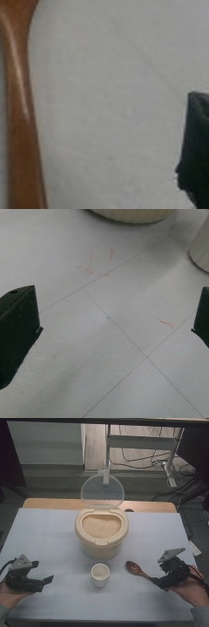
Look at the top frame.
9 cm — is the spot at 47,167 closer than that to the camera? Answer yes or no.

No

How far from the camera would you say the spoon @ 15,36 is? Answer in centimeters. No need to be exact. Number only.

16

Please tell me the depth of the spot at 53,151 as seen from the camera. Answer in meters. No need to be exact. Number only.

0.17

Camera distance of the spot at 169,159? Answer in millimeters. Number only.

177

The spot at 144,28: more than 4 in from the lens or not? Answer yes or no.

Yes

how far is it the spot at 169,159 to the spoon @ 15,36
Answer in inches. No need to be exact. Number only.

3

